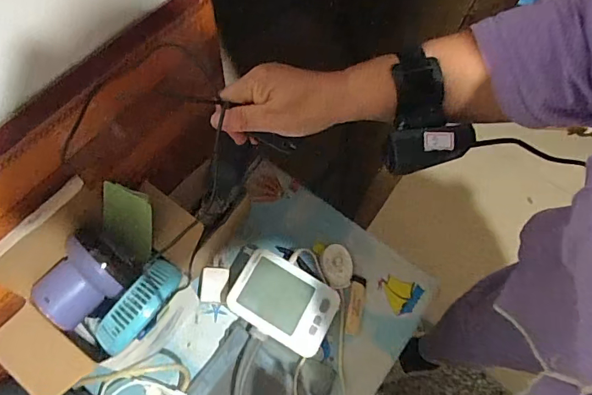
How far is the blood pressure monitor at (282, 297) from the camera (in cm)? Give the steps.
Edge pixels: (238, 275), (329, 329)
Physical size ≈ 14.2 cm
Size in pixels = √((329 − 238)² + (329 − 275)²) = 106 px
Focal length ≈ 440 px
Distance = focal length × physical size / size in pixels = 440 × 14.2 / 106 = 58.9 cm
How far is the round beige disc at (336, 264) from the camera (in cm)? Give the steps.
Edge pixels: (336, 243), (336, 290)
Physical size ≈ 6.7 cm
Size in pixels = 290 − 243 = 47 px
Distance = focal length × physical size / size in pixels = 440 × 6.7 / 47 = 62.7 cm
